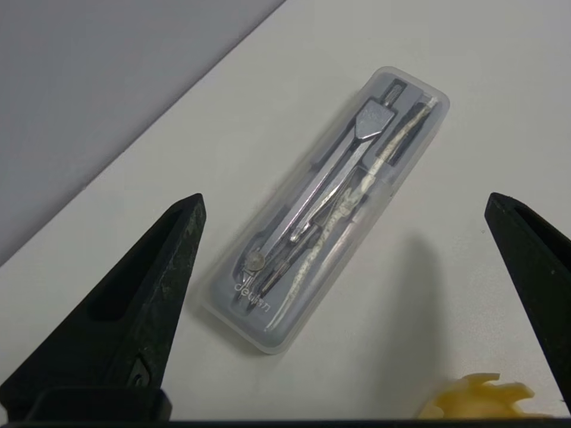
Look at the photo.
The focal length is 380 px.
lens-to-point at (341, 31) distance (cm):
22
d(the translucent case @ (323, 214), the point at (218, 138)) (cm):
7
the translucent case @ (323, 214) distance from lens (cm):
16
